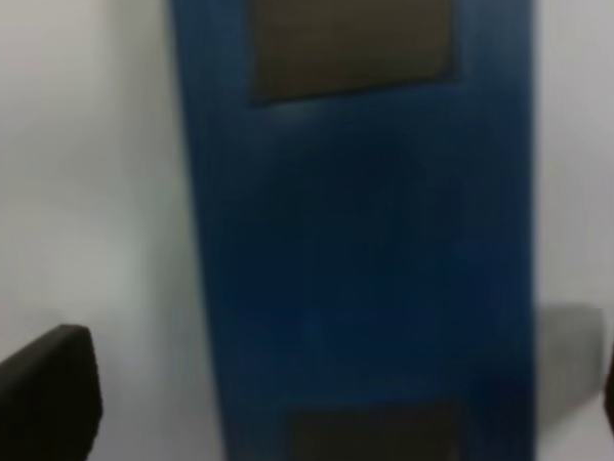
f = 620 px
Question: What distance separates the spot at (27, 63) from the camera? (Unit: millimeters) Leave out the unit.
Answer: 125

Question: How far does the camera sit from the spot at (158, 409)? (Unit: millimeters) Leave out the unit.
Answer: 136

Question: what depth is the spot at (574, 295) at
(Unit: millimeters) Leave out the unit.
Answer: 128

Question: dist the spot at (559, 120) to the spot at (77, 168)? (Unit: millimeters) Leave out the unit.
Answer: 96

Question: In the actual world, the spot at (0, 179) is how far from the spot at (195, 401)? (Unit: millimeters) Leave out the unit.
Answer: 62

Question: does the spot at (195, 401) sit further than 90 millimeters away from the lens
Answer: yes

